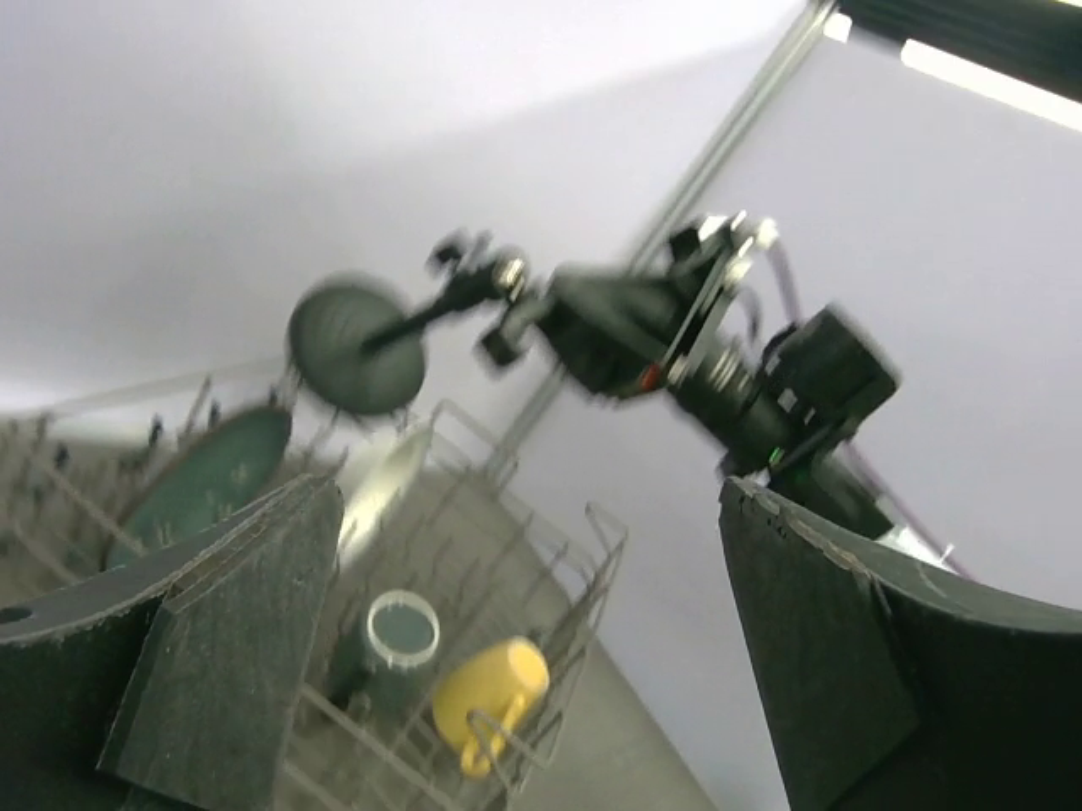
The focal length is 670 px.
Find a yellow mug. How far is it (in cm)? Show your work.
Location: (501, 683)
Endpoints: (451, 746), (527, 640)
Size in the image = √((527 − 451)² + (746 − 640)²) = 130 px
Physical size ≈ 12.3 cm
Distance = focal length × physical size ÷ size in the image = 670 × 12.3 ÷ 130 = 63.4 cm
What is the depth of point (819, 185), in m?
0.96
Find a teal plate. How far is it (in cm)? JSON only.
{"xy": [230, 463], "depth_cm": 63.9}
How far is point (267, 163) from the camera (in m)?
0.71
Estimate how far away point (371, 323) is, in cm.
48.7
